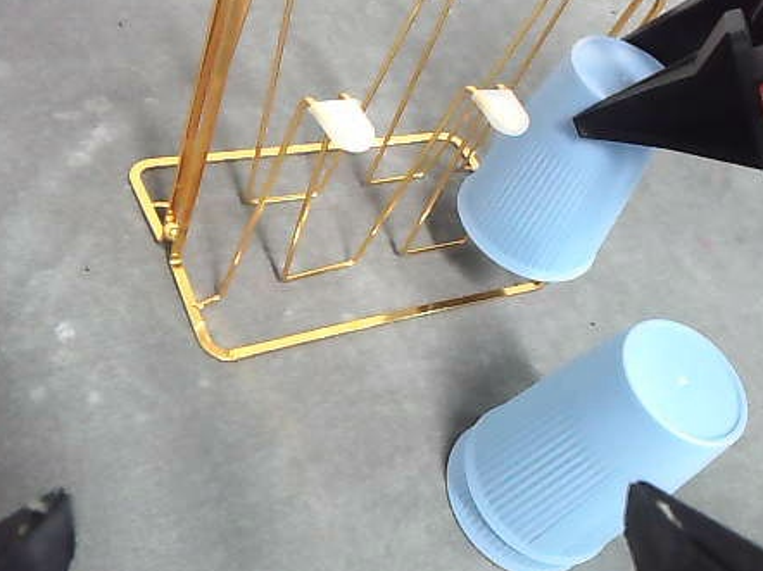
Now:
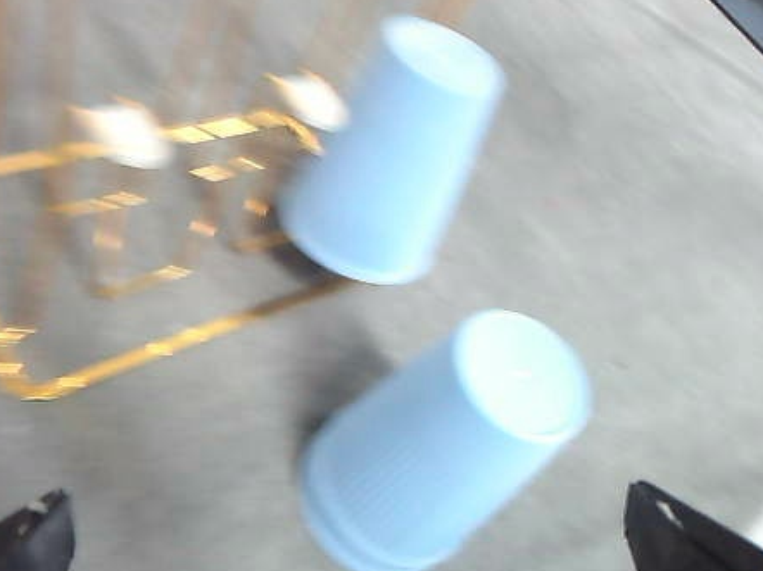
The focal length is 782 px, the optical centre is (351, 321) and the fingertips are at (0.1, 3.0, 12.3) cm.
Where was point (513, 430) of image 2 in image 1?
[675, 429]
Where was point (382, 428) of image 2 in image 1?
[537, 421]
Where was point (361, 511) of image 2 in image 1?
[506, 504]
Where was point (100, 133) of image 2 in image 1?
[324, 120]
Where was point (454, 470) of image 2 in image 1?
[609, 466]
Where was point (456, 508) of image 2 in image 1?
[605, 506]
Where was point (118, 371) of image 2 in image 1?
[296, 345]
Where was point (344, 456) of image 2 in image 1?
[493, 449]
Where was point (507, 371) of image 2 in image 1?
[669, 374]
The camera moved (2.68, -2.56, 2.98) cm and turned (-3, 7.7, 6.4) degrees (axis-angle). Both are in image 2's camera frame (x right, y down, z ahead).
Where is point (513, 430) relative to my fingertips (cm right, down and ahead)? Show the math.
Same point in image 1: (675, 429)
Lens distortion: small
With the camera's turn undone = (675, 429) rotated by (3, -7.7, -6.4) degrees = (564, 354)
Parallax in y = 354 - 430 = -76 px
Pixels from centre = 354 - 321 = 33 px
Depth = (focal length * move down - pixels from centre * move ahead) / parallax = (782 * (-2.56) - 33 * 2.98) / (-76) = (-2001.92 - 98.34) / (-76) = -2100.26 / (-76) = 27.6 cm
Right of the camera = (x - centre x) * depth / focal length = (513 - 351) * 27.6 / 782 = 5.7 cm
Down from the camera = (y - centre y) * depth / focal length = (430 - 321) * 27.6 / 782 = 3.8 cm
Offset = (right, down, depth) - fingertips = (5.7, 3.8, 27.6) - (0.1, 3.0, 12.3) = (5.6, 0.8, 15.3) cm
Is that point where the fingertips would close? no
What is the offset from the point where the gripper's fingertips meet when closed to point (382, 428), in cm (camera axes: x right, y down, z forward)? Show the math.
Same point in image 1: (537, 421)
Lens distortion: small
With the camera's turn undone = (537, 421) rotated by (3, -7.7, -6.4) degrees = (436, 363)
Parallax in y = 363 - 428 = -65 px
Pixels from centre = 363 - 321 = 42 px
Depth = (focal length * move down - pixels from centre * move ahead) / parallax = (782 * (-2.56) - 42 * 2.98) / (-65) = (-2001.92 - 125.16) / (-65) = -2127.08 / (-65) = 32.7 cm
Right of the camera = (x - centre x) * depth / focal length = (382 - 351) * 32.7 / 782 = 1.3 cm
Down from the camera = (y - centre y) * depth / focal length = (428 - 321) * 32.7 / 782 = 4.5 cm
Offset = (right, down, depth) - fingertips = (1.3, 4.5, 32.7) - (0.1, 3.0, 12.3) = (1.2, 1.5, 20.4) cm
Is that point where the fingertips would close? no
